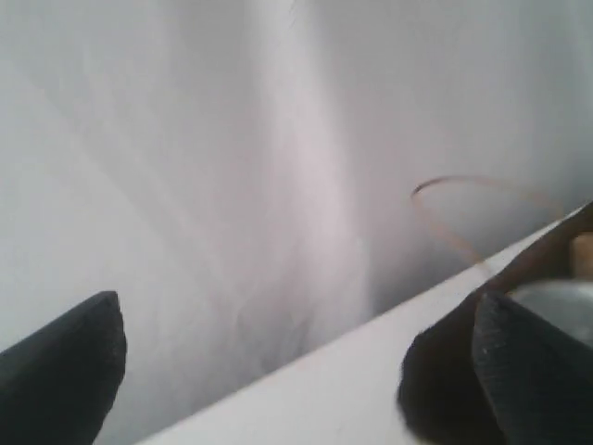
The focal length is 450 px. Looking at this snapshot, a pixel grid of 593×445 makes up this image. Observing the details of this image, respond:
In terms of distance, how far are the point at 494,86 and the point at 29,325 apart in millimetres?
715

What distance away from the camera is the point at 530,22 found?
0.65 meters

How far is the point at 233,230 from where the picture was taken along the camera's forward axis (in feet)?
2.05

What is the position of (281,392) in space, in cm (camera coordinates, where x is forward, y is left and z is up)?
(64.0, 2.1, -26.6)

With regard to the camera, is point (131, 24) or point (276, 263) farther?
point (276, 263)

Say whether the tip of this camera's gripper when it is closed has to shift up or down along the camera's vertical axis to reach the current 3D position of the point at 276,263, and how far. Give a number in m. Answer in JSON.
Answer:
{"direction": "down", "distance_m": 0.059}

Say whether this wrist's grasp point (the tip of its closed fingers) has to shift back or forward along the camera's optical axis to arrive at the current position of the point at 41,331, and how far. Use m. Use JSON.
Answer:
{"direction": "back", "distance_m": 0.026}

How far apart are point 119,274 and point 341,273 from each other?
12.49 inches

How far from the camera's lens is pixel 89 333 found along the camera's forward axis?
100mm

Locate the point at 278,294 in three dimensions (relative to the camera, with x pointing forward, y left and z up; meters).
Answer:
(0.682, 0.026, -0.139)

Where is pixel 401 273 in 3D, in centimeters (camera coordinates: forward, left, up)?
(73.4, -17.0, -11.5)

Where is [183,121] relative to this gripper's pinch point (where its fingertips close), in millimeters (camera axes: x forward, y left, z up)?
(439, 139, 130)

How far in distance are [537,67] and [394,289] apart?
39.9 cm

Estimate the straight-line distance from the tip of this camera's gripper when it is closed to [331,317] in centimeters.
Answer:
62.6

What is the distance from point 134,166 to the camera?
1.841 feet

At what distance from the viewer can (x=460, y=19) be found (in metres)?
0.62

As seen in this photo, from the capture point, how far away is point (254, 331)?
0.69 meters

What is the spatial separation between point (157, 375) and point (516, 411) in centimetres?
66.0

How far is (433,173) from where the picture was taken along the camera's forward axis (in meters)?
0.69

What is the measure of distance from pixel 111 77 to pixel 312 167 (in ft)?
0.89

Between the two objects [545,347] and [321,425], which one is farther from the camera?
[321,425]

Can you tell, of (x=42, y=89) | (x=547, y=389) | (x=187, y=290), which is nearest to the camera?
(x=547, y=389)

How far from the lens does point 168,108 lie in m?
0.55

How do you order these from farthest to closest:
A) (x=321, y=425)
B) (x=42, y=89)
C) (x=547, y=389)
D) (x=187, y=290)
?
(x=187, y=290), (x=321, y=425), (x=42, y=89), (x=547, y=389)

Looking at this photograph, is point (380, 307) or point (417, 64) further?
point (380, 307)

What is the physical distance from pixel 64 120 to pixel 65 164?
0.172 feet

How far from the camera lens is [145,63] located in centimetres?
52.6
